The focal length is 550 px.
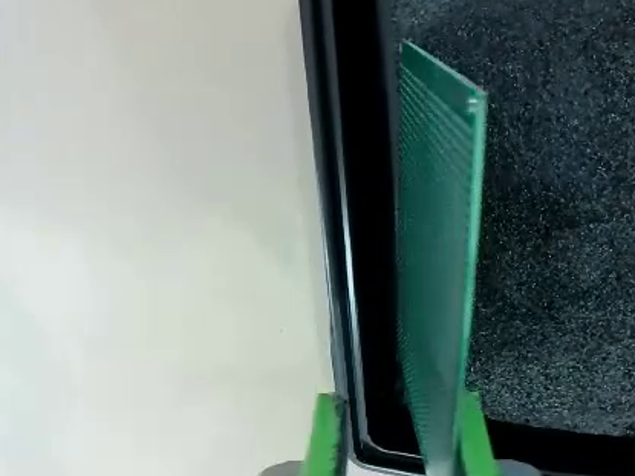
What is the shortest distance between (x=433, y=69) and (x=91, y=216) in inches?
7.40

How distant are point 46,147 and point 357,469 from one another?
8.50 inches

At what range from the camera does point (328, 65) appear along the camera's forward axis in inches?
6.12

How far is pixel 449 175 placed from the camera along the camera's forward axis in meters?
0.126

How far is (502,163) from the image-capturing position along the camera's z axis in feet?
0.532

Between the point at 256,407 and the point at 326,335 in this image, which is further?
the point at 256,407

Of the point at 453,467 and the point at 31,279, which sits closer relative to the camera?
the point at 453,467

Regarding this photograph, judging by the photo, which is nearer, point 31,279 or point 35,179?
point 35,179

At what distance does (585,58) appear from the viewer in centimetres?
14.0

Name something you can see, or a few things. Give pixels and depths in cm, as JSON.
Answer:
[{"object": "green PCB", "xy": [439, 248], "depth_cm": 13.8}]

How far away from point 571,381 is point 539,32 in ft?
0.387

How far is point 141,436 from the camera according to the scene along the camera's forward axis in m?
0.303

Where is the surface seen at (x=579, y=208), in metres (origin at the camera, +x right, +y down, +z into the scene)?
(0.080, -0.010, 0.156)

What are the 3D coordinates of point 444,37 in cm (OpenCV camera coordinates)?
(3.7, -6.1, 15.6)

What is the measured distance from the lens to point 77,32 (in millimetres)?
218

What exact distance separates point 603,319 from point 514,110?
0.243 feet

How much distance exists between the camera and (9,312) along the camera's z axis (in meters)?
0.314

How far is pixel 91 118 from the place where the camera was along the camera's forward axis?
0.230 meters
